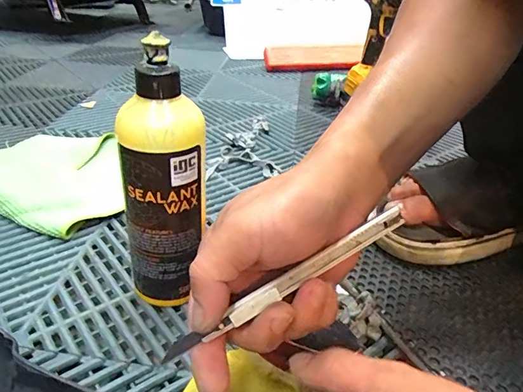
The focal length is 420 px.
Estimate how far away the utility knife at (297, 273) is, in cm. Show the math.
Opposite edges: (161, 362), (401, 212)
Actual size parallel to the image plane ≈ 15.7 cm
Apparent size = sqrt((401 - 161)^2 + (362 - 212)^2) = 283 px
Distance = focal length * actual size / apparent size = 420 * 15.7 / 283 = 23.3 cm
